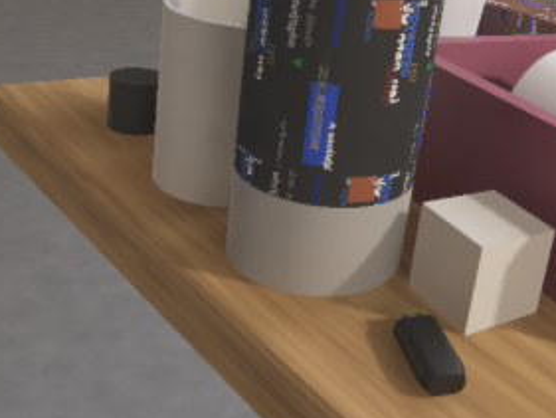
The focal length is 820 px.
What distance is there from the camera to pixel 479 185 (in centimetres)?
38.3

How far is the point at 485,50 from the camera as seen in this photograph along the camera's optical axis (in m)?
0.455

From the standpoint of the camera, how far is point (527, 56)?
0.474 m

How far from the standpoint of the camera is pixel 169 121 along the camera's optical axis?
1.321ft

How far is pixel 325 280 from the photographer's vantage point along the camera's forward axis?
1.122ft

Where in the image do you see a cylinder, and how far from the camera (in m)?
(133, 100), 0.468 m

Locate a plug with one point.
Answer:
[428, 351]

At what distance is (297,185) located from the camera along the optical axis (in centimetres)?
32.5

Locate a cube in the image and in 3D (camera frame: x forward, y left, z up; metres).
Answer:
[479,260], at (0.310, -0.076, -0.021)

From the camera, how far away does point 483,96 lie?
37.0 centimetres
